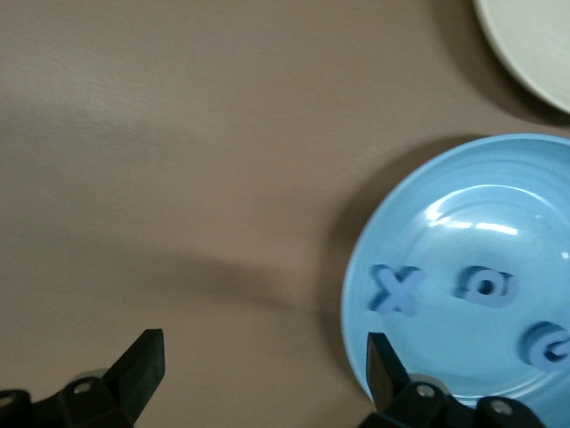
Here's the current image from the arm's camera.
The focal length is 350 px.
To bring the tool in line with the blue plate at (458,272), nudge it right.
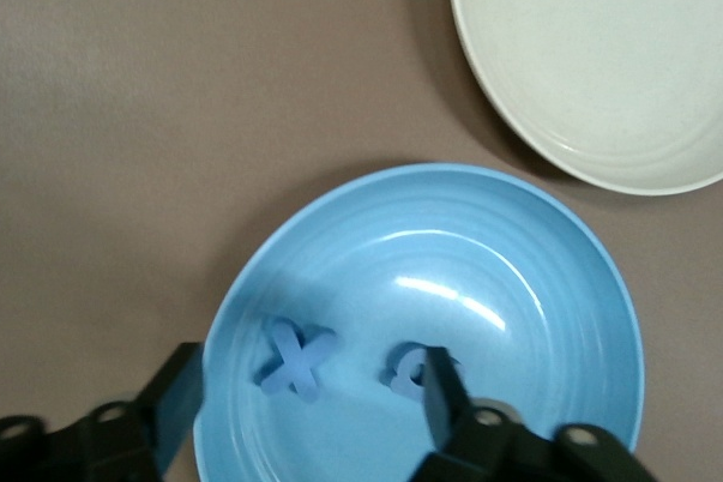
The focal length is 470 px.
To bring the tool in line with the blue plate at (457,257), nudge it right.
